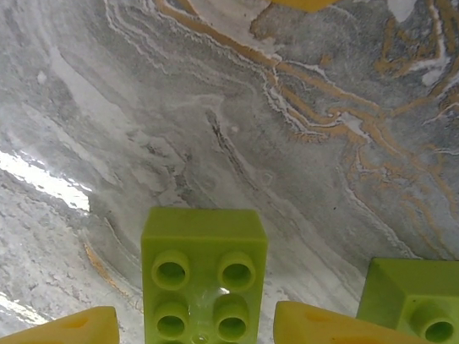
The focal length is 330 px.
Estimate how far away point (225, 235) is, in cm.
8.4
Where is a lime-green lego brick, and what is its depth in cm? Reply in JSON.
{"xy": [203, 254], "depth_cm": 8.4}
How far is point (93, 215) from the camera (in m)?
0.101
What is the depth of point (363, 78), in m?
0.085
